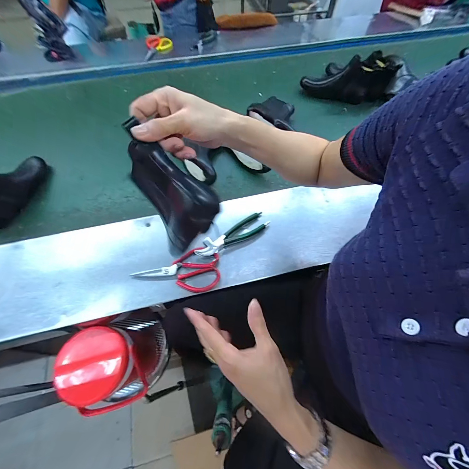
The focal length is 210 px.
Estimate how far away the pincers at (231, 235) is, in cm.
53.3
